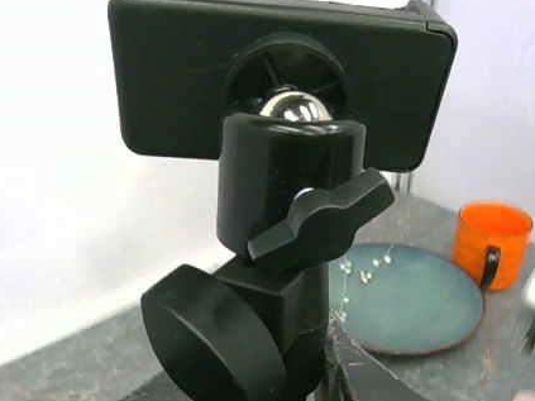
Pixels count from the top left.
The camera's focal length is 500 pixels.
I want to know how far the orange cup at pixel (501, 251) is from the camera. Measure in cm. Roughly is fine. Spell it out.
Fifty-eight centimetres
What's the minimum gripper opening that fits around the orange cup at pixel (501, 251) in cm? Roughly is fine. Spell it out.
Eight centimetres
